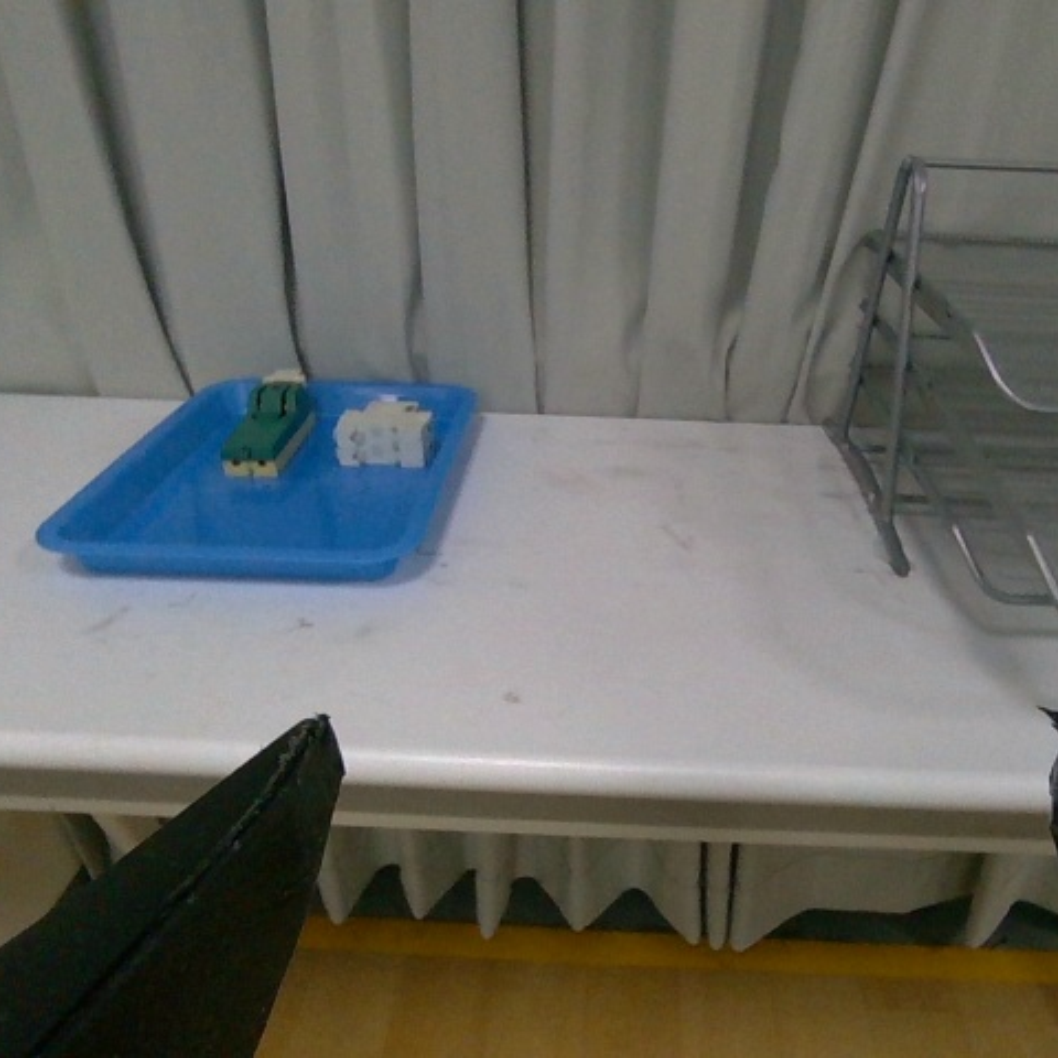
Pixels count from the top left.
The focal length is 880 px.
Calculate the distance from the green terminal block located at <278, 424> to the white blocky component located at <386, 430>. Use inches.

3.8

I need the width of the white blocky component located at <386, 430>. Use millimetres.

57

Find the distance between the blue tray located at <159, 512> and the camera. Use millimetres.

670

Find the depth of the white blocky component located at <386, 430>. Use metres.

0.733

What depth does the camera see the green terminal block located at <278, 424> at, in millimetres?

746

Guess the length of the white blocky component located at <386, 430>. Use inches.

3.2

